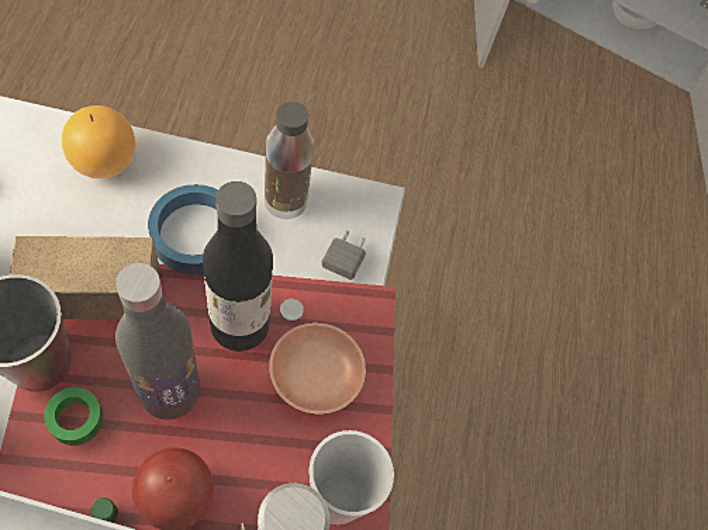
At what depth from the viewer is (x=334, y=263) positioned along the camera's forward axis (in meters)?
0.776

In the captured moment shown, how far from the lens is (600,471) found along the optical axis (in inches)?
66.30

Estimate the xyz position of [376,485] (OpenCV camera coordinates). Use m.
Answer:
(0.018, 0.185, 0.626)

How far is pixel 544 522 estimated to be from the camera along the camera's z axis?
1.614 m

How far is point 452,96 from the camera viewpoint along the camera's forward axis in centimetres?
214.4

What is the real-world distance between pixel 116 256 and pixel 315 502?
311 millimetres

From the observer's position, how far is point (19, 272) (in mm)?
678

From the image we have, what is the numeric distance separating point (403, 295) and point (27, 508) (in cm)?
128.3

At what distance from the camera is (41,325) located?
69.7 cm

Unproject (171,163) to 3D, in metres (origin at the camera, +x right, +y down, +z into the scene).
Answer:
(-0.206, -0.114, 0.830)

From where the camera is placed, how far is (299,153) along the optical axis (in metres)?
0.721

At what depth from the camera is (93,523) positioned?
1.936 feet
